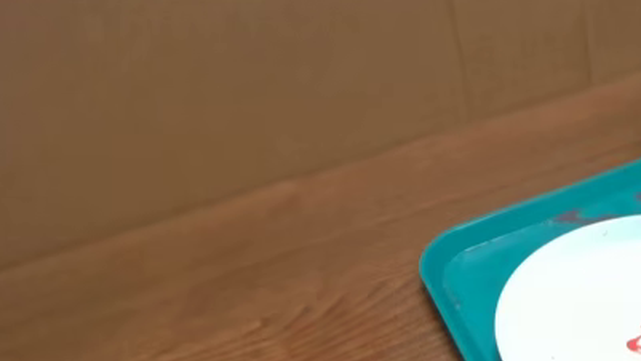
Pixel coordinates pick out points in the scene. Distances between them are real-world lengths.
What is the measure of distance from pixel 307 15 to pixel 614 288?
408 millimetres

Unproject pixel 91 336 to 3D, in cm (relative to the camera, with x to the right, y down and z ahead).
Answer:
(-20.1, 13.8, 46.7)

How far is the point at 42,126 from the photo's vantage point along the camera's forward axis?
610 millimetres

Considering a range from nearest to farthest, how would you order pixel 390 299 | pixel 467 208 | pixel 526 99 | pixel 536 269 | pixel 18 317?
pixel 536 269
pixel 390 299
pixel 467 208
pixel 18 317
pixel 526 99

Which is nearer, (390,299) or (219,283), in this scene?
(390,299)

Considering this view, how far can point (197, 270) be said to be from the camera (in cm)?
51.1

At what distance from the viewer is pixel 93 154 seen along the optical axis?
623 millimetres

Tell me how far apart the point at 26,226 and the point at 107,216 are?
0.098m

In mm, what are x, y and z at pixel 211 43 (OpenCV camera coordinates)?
(-114, -145, 578)

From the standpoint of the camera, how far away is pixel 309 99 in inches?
23.73

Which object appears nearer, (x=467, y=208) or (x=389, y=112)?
(x=467, y=208)

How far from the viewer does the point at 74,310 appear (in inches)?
20.47

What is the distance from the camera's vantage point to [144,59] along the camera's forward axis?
583mm

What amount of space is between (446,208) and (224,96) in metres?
0.286

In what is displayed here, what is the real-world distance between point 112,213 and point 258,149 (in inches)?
7.72

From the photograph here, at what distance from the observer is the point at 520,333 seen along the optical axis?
0.947 feet

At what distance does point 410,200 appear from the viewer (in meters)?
0.496

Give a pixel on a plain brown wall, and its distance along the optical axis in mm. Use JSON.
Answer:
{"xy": [176, 59], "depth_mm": 584}
